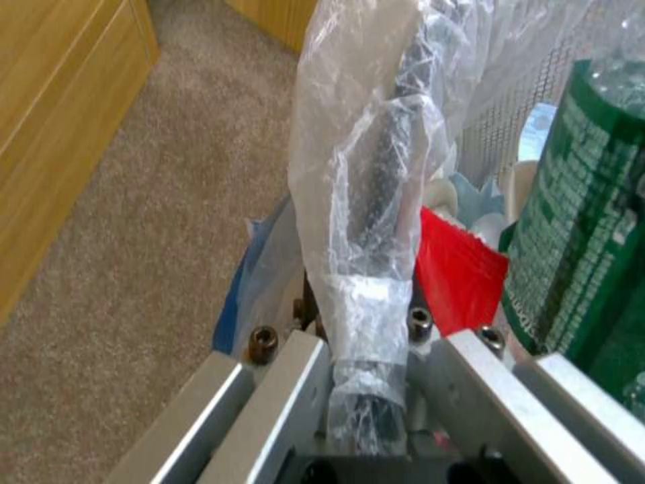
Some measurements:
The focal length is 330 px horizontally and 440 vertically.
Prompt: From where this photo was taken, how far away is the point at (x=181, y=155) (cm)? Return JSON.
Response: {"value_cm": 33.5}

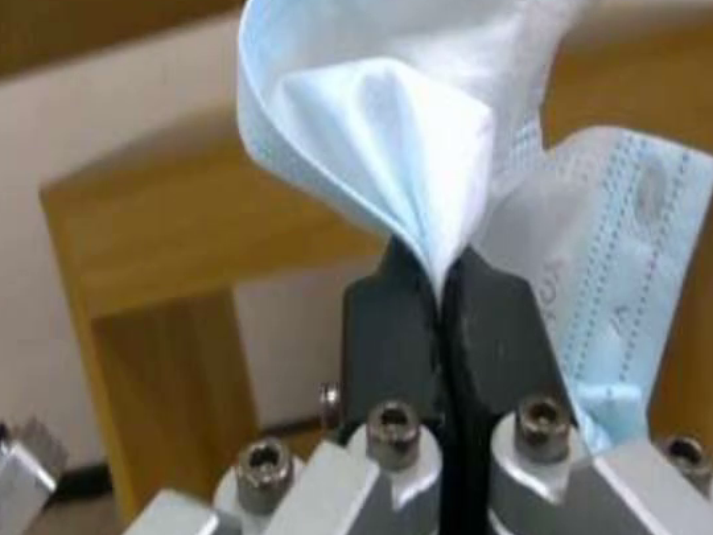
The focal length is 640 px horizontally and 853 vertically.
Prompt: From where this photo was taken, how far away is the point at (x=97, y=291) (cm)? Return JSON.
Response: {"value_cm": 48.5}

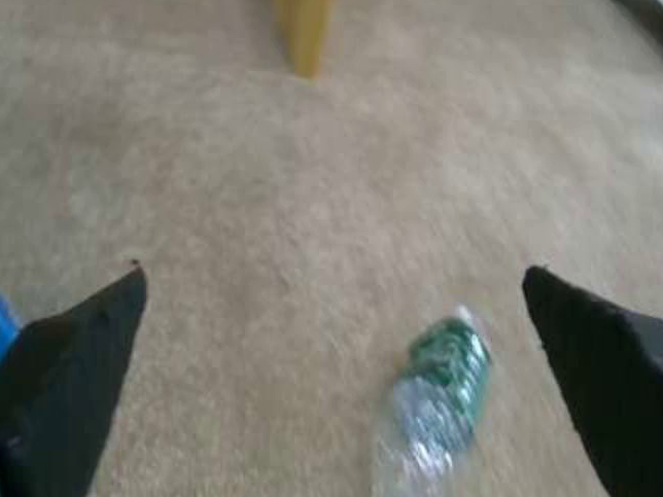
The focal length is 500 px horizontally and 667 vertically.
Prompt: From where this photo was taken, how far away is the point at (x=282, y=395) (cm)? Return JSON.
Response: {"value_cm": 35.6}

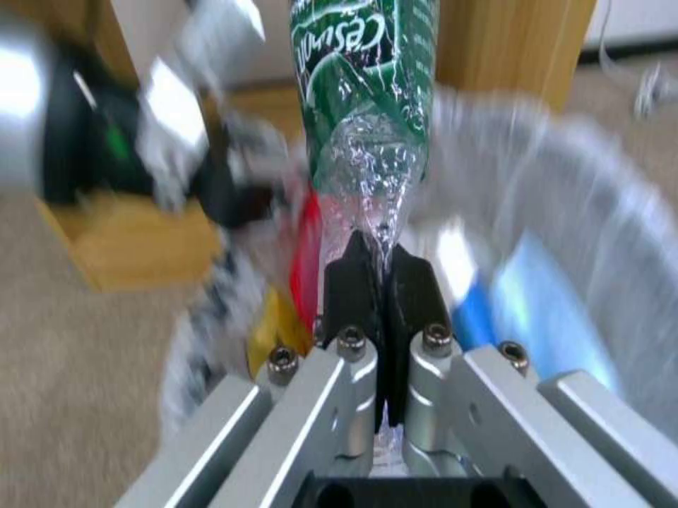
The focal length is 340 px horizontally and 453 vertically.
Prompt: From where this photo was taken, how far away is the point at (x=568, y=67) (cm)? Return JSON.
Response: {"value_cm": 34.5}

